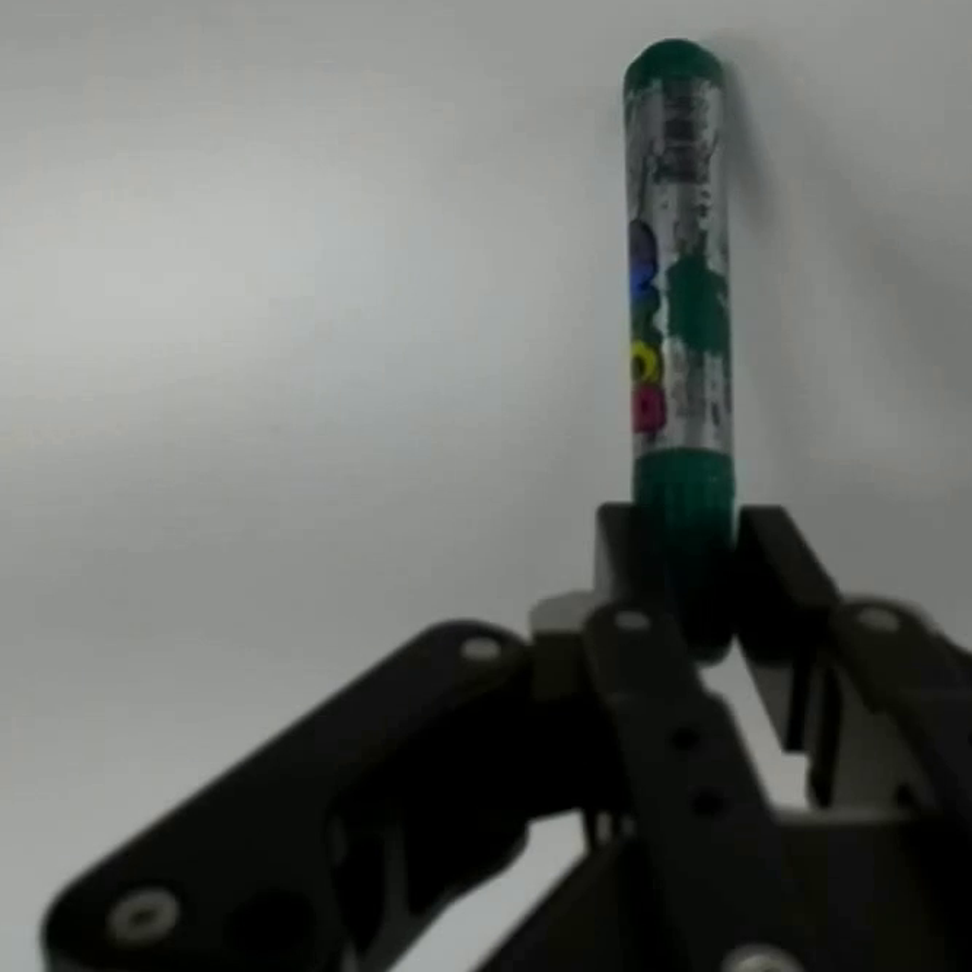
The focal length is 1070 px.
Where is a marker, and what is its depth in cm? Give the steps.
Position in the image: (672, 77)
Endpoints: (631, 344), (728, 342)
Apparent span = √((728 - 631)² + (344 - 342)²) = 97 px
Real span ≈ 1.7 cm
Distance = focal length × real span / apparent span = 1070 × 1.7 / 97 = 18.8 cm
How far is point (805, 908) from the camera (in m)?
0.075
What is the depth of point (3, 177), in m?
0.299
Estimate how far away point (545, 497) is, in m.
0.263
